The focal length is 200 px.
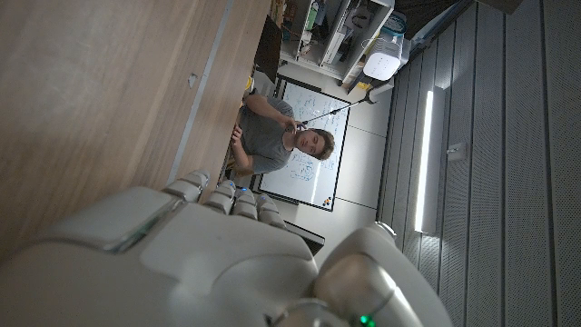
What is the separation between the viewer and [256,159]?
1490 mm
